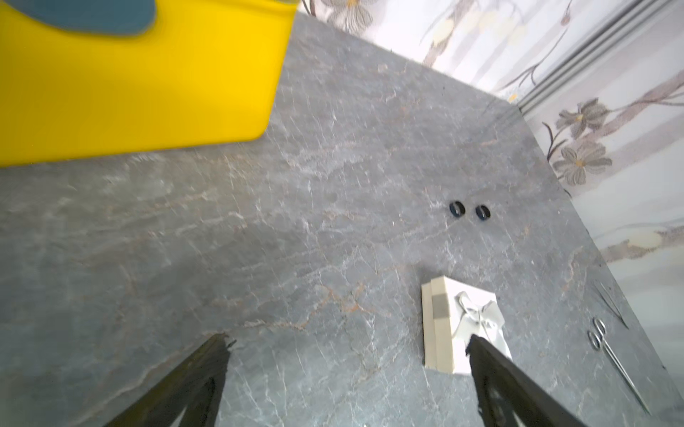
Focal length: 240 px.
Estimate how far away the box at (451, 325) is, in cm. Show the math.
Real size ≈ 7.7 cm
Endpoints: (422, 327), (504, 323)
Size in pixels = √((504 − 422)² + (327 − 323)²) = 82 px
Depth = focal length × real size / size in pixels = 240 × 7.7 / 82 = 22.5 cm
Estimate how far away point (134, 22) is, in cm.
10.7
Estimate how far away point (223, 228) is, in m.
0.191
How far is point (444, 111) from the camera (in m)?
0.438
